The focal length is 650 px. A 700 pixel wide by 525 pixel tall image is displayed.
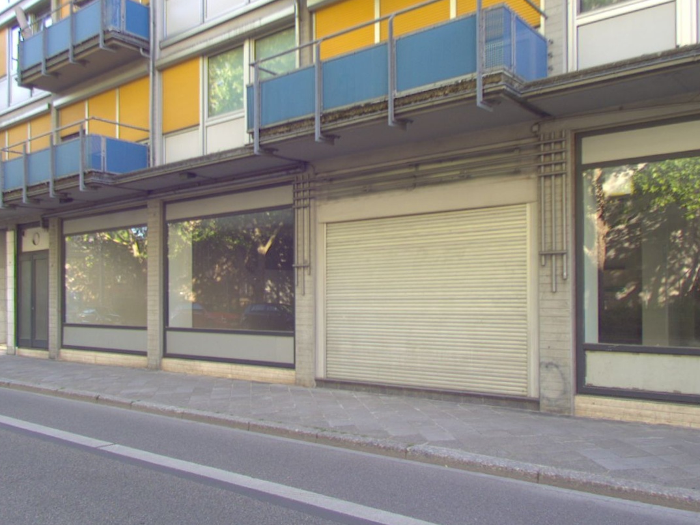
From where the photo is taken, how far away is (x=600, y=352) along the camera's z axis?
7.98 metres

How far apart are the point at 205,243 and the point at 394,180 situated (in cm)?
1055

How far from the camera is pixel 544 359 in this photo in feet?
27.3

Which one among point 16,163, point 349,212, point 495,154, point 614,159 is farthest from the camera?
point 16,163

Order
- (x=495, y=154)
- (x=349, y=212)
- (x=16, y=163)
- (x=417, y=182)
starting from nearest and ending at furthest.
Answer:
1. (x=495, y=154)
2. (x=417, y=182)
3. (x=349, y=212)
4. (x=16, y=163)

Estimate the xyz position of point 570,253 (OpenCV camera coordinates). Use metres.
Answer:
(2.61, -0.10, 8.08)

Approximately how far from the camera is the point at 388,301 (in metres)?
9.74

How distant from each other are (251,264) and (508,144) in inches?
511

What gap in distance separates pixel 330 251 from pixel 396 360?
2.00 meters

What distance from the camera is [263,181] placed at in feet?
36.6

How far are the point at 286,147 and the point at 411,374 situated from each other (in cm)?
367

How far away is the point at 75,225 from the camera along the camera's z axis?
14.8m

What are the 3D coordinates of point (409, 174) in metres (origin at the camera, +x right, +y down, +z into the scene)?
(0.84, -1.22, 9.55)

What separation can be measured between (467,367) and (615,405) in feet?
6.13

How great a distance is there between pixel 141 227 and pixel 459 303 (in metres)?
7.30

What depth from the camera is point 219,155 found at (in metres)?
10.5

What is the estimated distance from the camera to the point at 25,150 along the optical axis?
1342 centimetres

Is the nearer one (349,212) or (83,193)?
(349,212)

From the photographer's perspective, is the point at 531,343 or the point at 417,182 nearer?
the point at 531,343

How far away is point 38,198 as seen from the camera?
13248 millimetres

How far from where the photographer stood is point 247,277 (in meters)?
20.3

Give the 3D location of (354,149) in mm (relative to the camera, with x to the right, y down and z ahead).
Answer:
(55, -1612, 9719)

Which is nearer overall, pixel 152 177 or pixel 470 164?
pixel 470 164
